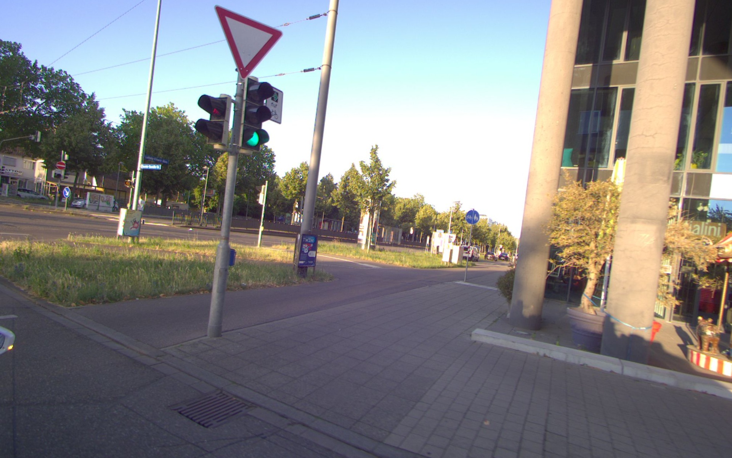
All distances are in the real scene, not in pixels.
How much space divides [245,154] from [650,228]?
571 centimetres

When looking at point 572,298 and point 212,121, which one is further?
point 572,298

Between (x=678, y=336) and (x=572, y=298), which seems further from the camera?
(x=572, y=298)

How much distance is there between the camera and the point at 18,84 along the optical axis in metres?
43.3

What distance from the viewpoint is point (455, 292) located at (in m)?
11.8

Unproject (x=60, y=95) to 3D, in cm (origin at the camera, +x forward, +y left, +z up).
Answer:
(4673, 3819, 1709)

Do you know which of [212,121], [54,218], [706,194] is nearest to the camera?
[212,121]

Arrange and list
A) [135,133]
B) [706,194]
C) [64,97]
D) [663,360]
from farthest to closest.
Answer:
[135,133] > [64,97] > [706,194] > [663,360]

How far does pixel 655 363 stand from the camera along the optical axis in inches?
246

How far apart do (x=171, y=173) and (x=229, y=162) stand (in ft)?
169

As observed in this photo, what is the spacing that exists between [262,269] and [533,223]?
755cm

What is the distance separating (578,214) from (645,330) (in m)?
1.85

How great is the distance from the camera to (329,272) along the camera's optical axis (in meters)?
13.1

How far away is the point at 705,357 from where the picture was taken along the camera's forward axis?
20.4 feet

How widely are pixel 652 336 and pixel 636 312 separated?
446 mm

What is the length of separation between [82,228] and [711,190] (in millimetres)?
23663

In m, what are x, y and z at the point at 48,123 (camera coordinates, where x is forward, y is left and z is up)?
(45.68, 38.69, 13.46)

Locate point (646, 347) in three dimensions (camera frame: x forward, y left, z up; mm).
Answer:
(5469, -4055, -1520)

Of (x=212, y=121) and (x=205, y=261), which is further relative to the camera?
(x=205, y=261)

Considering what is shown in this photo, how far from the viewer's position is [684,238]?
5490 millimetres

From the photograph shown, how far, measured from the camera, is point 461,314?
8.31 m

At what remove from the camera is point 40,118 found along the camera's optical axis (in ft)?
159

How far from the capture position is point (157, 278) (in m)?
6.98
